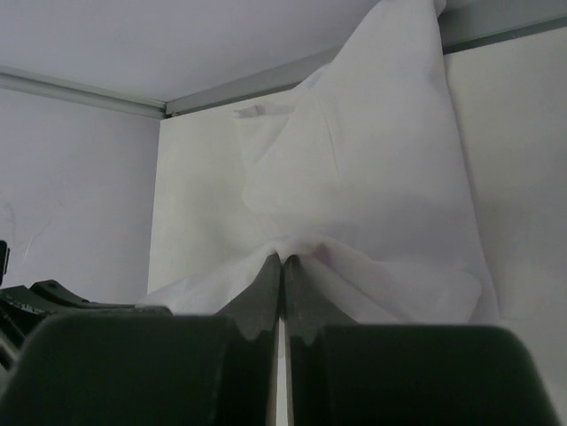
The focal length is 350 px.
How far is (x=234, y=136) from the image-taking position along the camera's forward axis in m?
0.428

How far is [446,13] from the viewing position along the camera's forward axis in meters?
0.229

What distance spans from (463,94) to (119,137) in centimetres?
61.3

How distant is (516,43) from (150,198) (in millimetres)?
652

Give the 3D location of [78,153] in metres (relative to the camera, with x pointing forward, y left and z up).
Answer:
(0.605, 0.372, 0.118)

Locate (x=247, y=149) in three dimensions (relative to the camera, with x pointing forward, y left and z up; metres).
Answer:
(0.400, 0.044, 0.081)

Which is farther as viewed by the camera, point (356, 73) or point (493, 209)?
point (356, 73)

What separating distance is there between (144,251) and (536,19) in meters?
0.698

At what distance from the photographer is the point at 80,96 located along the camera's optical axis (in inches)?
22.95

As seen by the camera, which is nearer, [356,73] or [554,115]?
[554,115]

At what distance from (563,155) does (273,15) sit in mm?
219

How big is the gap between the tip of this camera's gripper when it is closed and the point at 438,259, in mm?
123

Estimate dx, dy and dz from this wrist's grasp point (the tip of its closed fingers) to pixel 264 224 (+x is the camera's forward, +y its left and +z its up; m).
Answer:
(0.215, 0.021, 0.011)

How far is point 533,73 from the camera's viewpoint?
18.7cm

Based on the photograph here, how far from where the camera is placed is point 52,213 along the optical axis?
23.37 inches

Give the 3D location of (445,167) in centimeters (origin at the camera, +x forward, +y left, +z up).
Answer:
(21.7, -10.2, 3.3)

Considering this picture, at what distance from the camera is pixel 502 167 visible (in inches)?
7.72

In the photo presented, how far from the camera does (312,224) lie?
11.98 inches

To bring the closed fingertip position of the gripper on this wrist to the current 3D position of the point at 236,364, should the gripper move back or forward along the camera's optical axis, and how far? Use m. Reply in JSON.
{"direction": "back", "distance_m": 0.112}

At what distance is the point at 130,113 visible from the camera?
64.8 cm

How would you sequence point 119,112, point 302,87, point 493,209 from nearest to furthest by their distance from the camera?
point 493,209 < point 302,87 < point 119,112

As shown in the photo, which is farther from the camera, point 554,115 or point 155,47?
point 155,47

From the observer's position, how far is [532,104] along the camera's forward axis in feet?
0.612

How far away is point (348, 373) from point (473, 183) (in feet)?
0.699

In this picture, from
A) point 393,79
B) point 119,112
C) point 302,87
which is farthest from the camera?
point 119,112

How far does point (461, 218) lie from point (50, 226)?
2.132 ft

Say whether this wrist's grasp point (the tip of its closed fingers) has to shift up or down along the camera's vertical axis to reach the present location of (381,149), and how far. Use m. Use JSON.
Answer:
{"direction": "up", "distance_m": 0.069}
